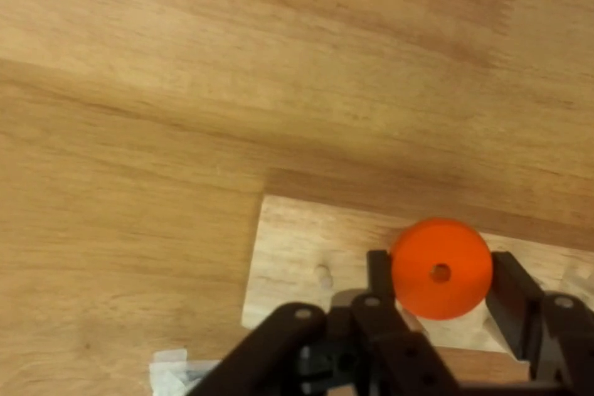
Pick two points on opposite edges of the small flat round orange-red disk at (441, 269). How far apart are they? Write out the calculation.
Physical size ≈ 3.5 cm
Endpoints: (439, 219), (444, 319)
Size in pixels = √((444 − 439)² + (319 − 219)²) = 100 px
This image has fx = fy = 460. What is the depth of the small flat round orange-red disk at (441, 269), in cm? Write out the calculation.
Depth = focal length × physical size ÷ size in pixels = 460 × 3.5 ÷ 100 = 16.1 cm
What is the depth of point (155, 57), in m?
0.156
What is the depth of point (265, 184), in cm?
17.6
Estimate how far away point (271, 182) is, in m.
0.176
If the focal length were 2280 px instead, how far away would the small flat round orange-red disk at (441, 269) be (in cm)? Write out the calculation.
Depth = focal length × physical size ÷ size in pixels = 2280 × 3.5 ÷ 100 = 79.8 cm
